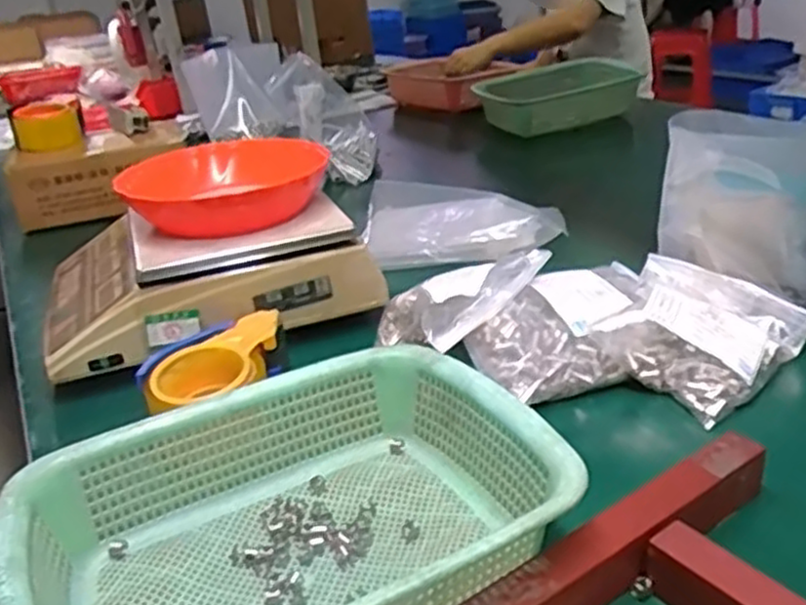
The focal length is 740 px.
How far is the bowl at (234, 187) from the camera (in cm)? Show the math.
Opposite edges: (112, 188), (329, 163)
Physical size: about 22.8 cm
Size in the image = sqrt((329 - 112)^2 + (188 - 163)^2) = 218 px
Distance = focal length * physical size / size in the image = 740 * 22.8 / 218 = 77.4 cm
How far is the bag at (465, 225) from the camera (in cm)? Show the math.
Opposite edges: (369, 219), (566, 233)
Physical size: about 24.6 cm
Size in the image = sqrt((566 - 369)^2 + (233 - 219)^2) = 197 px
Distance = focal length * physical size / size in the image = 740 * 24.6 / 197 = 92.4 cm
